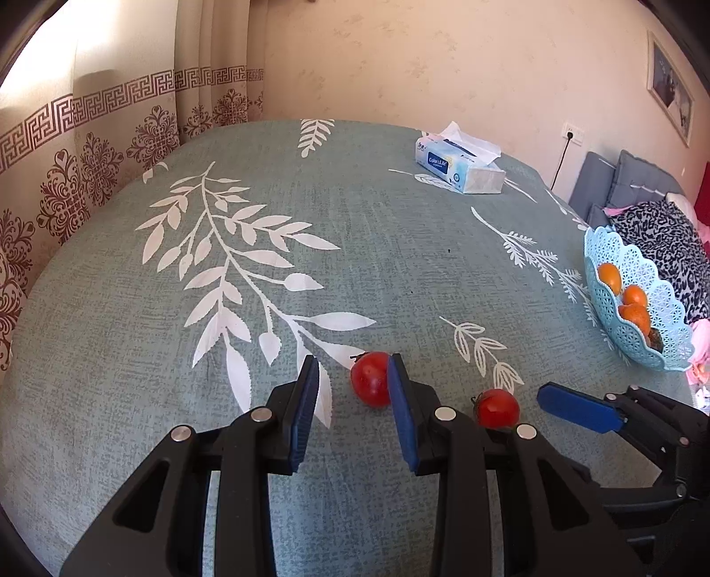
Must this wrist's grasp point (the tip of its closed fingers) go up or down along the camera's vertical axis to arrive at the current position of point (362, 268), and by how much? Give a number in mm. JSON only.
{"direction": "up", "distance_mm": 54}

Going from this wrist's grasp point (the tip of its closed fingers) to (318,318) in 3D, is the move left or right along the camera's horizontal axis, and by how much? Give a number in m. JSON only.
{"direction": "left", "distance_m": 0.021}

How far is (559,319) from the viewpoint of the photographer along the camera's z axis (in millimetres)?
197

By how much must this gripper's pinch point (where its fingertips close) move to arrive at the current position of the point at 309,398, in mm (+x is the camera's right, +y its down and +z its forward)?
(-16, 5, -34)

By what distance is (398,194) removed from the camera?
0.999 feet

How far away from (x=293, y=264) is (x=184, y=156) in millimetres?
342

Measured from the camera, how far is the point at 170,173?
0.30 metres

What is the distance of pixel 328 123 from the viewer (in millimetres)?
446

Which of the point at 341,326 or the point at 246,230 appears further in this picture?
the point at 246,230

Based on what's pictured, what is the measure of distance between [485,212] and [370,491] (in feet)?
1.06

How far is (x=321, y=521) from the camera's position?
91 mm

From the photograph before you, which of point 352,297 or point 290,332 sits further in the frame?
point 352,297

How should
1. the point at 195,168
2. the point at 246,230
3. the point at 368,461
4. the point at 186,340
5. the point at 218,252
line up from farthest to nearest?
1. the point at 195,168
2. the point at 246,230
3. the point at 218,252
4. the point at 186,340
5. the point at 368,461

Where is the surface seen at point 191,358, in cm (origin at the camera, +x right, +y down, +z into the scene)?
(-9.7, 4.0, 14.2)

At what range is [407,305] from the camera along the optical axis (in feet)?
0.63

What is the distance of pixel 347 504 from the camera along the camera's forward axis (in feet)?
0.32

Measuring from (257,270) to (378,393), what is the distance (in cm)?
13.0

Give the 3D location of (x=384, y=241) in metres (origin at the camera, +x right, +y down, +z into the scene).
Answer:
(0.029, -0.046, 0.242)

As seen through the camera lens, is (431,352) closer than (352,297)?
Yes

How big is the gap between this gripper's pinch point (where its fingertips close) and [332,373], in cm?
2.5

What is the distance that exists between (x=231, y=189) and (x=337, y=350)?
23.6 centimetres

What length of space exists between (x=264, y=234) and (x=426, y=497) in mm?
231

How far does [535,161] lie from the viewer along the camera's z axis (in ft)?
3.47

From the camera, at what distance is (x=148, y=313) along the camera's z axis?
15.7 centimetres

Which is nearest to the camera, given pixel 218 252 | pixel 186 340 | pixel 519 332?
pixel 186 340

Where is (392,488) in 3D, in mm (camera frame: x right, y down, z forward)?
(19, 93, 105)

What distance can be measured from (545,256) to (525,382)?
0.624 ft
